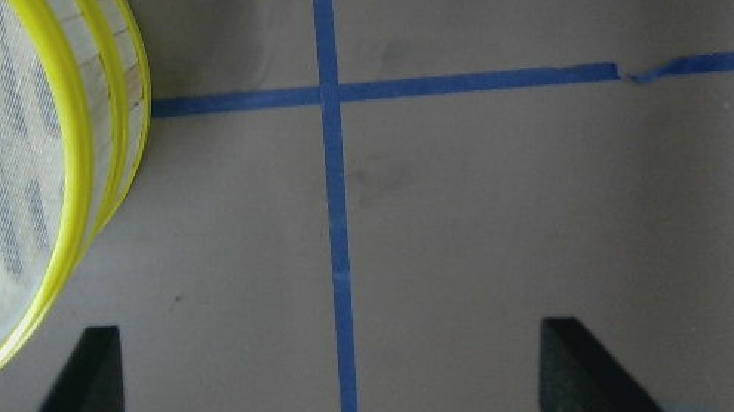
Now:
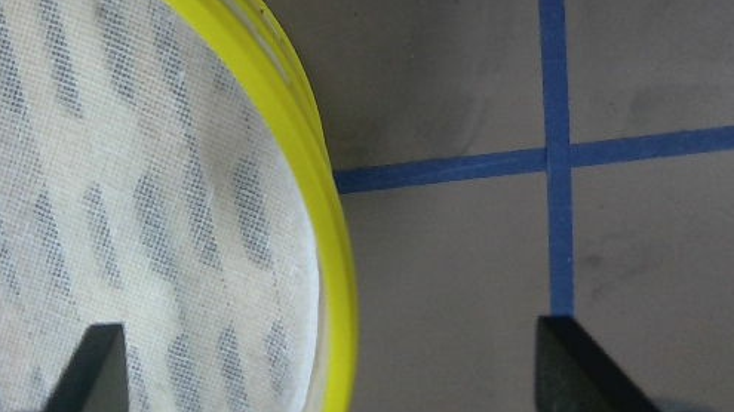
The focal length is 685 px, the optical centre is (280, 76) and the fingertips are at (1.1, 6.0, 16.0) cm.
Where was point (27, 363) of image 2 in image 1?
out of view
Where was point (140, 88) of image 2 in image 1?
out of view
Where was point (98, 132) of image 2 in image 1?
out of view
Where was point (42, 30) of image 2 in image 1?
out of view
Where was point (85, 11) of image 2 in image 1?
out of view
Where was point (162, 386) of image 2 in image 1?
out of view
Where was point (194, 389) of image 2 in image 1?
[10, 222]
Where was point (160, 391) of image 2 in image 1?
out of view
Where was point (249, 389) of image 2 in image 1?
[47, 223]
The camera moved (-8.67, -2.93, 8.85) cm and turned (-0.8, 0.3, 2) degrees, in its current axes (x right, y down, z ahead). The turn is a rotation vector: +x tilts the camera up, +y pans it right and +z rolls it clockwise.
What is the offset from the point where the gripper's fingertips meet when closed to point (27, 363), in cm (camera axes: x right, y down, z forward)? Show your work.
Match in image 1: out of view, so can't triangulate
Depth ≈ 19.3 cm
Right of the camera = (x - centre x) * depth / focal length = (27 - 280) * 19.3 / 685 = -7.1 cm
Down from the camera = (y - centre y) * depth / focal length = (363 - 76) * 19.3 / 685 = 8.1 cm
From the fingertips = (right, down, depth) - fingertips = (-7.1, 8.1, 19.3) - (1.1, 6.0, 16.0) = (-8.2, 2.1, 3.3) cm
Between the fingers? no
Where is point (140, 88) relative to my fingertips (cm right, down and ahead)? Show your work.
Match in image 1: out of view, so can't triangulate
Depth ≈ 17.4 cm
Right of the camera = (x - centre x) * depth / focal length = (140 - 280) * 17.4 / 685 = -3.6 cm
Down from the camera = (y - centre y) * depth / focal length = (88 - 76) * 17.4 / 685 = 0.3 cm
From the fingertips = (right, down, depth) - fingertips = (-3.6, 0.3, 17.4) - (1.1, 6.0, 16.0) = (-4.7, -5.7, 1.4) cm
Between the fingers? no
